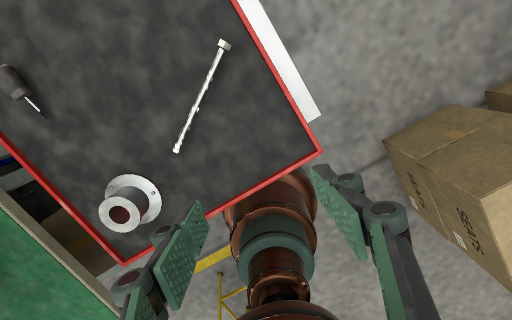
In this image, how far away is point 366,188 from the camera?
153.7 cm

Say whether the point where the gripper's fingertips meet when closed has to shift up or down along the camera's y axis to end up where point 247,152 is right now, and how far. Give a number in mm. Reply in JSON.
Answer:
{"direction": "up", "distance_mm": 46}

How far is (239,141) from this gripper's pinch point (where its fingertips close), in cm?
29.3

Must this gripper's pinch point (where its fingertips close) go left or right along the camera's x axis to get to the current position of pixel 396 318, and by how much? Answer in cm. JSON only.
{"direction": "right", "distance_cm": 3.1}

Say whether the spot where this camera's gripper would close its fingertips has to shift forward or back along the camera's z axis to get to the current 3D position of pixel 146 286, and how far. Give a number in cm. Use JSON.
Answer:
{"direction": "back", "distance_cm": 5.8}

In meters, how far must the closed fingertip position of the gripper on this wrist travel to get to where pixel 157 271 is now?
0.072

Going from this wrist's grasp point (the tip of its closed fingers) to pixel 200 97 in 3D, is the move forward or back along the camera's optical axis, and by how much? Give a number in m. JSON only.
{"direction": "forward", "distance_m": 0.246}

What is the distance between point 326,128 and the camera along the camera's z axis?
1.419m

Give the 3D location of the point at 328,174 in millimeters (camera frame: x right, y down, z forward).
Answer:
(43, 9, 155)

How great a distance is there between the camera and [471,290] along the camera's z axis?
1791 millimetres

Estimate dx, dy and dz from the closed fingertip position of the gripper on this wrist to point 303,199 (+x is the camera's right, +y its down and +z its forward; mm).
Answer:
(239, 167, 1141)

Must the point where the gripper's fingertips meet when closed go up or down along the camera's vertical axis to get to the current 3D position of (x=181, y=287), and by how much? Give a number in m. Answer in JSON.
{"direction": "down", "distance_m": 0.030}

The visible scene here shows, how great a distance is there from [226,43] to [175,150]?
0.192 meters

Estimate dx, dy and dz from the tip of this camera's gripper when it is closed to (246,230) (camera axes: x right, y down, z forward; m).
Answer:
(-0.040, 0.254, 0.882)

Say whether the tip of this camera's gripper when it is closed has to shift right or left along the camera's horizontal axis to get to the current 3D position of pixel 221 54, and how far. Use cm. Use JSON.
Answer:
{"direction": "left", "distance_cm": 5.4}

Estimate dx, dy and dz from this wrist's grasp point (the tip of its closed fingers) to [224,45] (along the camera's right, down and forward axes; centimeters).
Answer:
(-4.8, -20.2, 21.5)

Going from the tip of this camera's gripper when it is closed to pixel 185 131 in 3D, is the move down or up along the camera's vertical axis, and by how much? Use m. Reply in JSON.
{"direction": "up", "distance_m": 0.080}

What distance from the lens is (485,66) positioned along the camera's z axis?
1.317m
